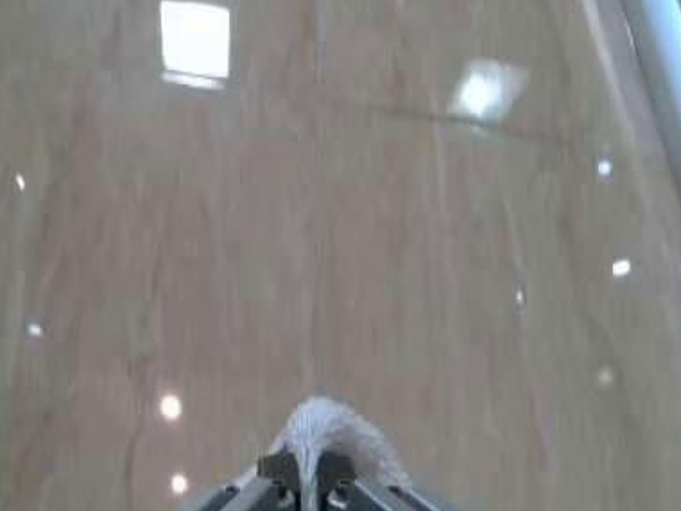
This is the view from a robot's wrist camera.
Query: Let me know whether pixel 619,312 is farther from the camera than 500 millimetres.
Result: Nope.
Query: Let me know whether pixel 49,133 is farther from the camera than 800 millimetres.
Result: Nope.
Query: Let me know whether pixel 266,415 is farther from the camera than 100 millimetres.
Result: Yep.
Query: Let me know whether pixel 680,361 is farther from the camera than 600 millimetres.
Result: Nope.
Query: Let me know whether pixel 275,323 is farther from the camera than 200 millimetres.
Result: Yep.
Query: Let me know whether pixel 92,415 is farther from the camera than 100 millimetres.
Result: Yep.
